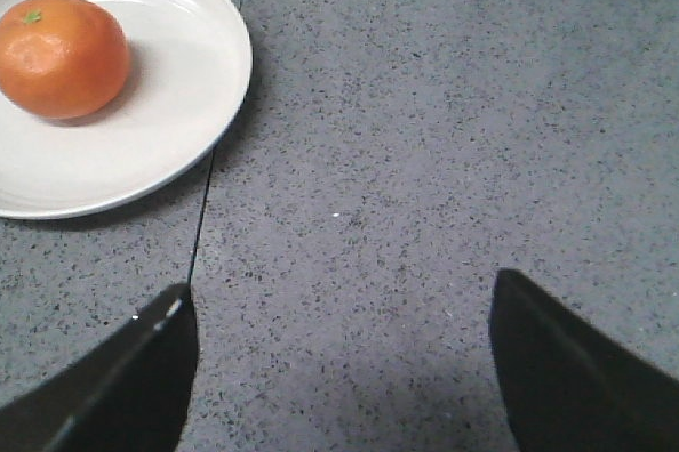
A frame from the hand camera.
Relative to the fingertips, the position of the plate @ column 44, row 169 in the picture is higher.
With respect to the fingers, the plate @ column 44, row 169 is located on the left.
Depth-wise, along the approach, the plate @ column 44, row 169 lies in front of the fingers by 19.4 centimeters.
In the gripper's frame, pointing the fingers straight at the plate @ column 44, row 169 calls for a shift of 16.7 centimeters to the left and 4.1 centimeters down.
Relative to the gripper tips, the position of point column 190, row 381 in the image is lower.
